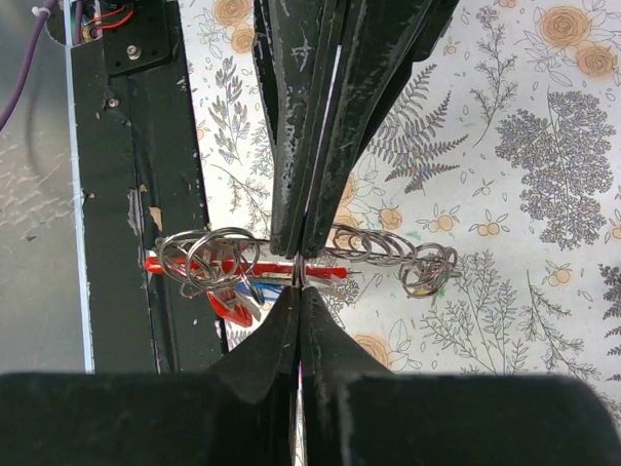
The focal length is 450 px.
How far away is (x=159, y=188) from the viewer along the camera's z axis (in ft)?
1.35

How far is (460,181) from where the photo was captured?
0.37 meters

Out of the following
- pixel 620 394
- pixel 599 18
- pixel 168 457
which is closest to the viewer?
pixel 168 457

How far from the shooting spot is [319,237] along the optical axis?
4.69 inches

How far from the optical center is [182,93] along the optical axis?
43.0 centimetres

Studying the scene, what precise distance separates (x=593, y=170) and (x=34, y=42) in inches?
21.71

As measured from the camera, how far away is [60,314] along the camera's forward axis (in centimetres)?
39.9

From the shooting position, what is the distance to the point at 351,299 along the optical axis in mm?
361

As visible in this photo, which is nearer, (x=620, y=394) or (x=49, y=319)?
(x=620, y=394)

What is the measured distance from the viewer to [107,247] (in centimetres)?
40.5

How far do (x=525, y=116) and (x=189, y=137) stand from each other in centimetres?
29.5

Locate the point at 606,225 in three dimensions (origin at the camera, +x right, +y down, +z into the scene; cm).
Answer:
(22.5, -0.6, 34.0)

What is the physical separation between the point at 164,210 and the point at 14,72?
0.25 m

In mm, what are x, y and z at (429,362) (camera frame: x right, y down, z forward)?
(91, 100, 340)

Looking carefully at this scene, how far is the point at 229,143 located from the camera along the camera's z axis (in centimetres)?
41.0

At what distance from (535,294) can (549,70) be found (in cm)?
18.8

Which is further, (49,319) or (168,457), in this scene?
(49,319)
